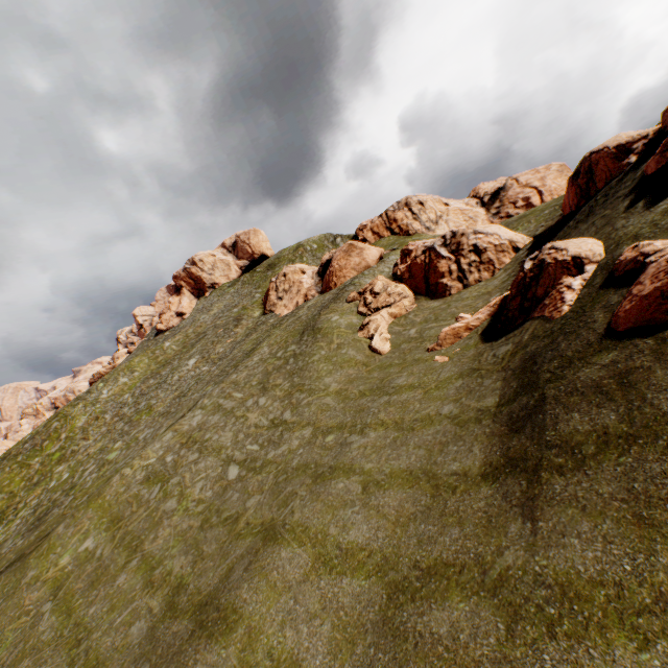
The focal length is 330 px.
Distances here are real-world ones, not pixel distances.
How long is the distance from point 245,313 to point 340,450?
4514cm

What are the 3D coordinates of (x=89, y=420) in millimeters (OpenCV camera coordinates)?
(-33893, 11924, 46250)

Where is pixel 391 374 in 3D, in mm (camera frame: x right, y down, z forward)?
(3667, 2543, 21141)

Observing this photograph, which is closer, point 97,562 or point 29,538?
point 97,562

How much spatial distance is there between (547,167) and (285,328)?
51.8 m

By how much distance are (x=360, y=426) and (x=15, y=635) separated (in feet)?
62.1

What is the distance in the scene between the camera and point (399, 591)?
27.3 feet

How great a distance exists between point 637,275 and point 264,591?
15758 mm

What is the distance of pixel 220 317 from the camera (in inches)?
2489

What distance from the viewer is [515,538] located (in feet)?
24.8

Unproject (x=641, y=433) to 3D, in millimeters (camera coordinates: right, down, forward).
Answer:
(6705, 2174, 7285)

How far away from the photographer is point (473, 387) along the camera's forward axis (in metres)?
14.6

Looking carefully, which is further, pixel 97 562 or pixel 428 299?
pixel 428 299

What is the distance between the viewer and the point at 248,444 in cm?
2189

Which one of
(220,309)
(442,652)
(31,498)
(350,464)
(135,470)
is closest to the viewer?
(442,652)

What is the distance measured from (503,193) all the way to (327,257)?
115 feet

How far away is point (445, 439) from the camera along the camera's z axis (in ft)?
41.3

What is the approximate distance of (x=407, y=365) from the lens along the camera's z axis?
21094mm

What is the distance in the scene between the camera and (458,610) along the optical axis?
23.2 feet

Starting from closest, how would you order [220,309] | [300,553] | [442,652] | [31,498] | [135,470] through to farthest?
1. [442,652]
2. [300,553]
3. [135,470]
4. [31,498]
5. [220,309]

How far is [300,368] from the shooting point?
27188mm

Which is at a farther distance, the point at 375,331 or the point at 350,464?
the point at 375,331

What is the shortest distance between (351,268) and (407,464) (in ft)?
107
